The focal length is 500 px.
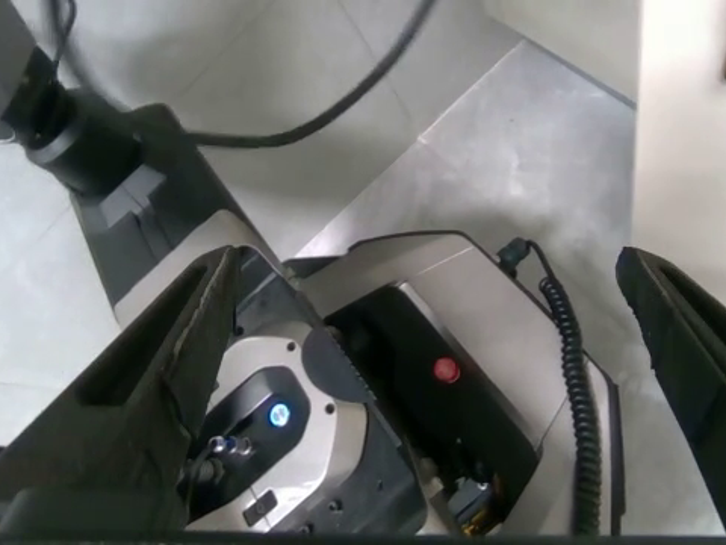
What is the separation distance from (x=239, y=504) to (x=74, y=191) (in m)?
0.412

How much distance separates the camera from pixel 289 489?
0.427 meters

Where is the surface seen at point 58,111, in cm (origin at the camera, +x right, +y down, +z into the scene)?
(-31.3, -16.6, 52.8)

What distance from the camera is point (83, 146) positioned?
552 millimetres

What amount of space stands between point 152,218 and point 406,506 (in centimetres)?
40.9

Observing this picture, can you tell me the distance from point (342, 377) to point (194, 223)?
24.3 cm

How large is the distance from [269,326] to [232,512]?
16.6cm

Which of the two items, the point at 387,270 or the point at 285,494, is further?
the point at 387,270

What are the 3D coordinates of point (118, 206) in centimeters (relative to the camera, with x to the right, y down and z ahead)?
(-28.3, -7.7, 59.4)

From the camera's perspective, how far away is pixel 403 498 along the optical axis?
0.430m

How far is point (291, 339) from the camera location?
483 millimetres

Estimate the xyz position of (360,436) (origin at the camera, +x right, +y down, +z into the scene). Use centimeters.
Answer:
(-0.1, 14.9, 45.0)

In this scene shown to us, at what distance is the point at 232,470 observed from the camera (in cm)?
43.4

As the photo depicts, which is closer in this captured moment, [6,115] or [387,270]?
[6,115]

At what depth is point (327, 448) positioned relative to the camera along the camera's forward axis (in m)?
0.436

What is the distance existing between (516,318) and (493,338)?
0.045 m

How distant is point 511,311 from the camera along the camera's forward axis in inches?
27.44

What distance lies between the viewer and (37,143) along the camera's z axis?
529 millimetres

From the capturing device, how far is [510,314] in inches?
27.34

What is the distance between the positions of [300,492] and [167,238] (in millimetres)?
306
